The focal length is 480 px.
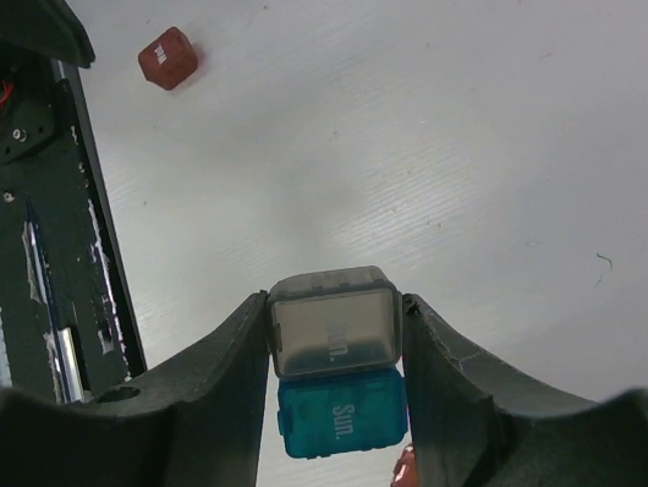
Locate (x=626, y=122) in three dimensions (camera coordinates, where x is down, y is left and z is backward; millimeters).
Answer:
(-66, -165, -253)

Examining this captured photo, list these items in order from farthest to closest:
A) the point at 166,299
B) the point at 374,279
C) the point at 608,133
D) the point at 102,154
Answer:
the point at 102,154 → the point at 166,299 → the point at 608,133 → the point at 374,279

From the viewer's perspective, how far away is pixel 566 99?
26.6cm

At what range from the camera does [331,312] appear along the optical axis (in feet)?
0.44

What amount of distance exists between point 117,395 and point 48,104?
0.41 meters

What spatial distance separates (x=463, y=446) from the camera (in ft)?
0.24

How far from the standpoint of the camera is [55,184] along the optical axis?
0.40m

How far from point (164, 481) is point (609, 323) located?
25.1cm

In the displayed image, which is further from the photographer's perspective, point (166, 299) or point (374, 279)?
point (166, 299)

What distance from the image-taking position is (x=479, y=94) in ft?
0.93

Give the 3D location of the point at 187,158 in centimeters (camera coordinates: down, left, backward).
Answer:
(-6.3, 10.1, -35.9)

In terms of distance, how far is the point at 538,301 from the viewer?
0.26 metres

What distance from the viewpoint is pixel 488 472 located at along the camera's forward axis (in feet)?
0.20

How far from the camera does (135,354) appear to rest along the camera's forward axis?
13.96 inches

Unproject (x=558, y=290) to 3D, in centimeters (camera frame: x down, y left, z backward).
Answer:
(2.6, -12.8, -25.5)

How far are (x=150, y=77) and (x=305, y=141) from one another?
0.13 metres

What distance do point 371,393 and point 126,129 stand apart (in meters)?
0.33

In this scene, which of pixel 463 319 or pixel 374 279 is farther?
pixel 463 319

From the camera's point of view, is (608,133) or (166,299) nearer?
(608,133)

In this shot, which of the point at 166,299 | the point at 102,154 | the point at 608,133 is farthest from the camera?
the point at 102,154

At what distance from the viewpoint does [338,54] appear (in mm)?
323

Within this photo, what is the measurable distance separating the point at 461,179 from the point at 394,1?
13.0 centimetres

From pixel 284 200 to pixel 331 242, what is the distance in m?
0.05
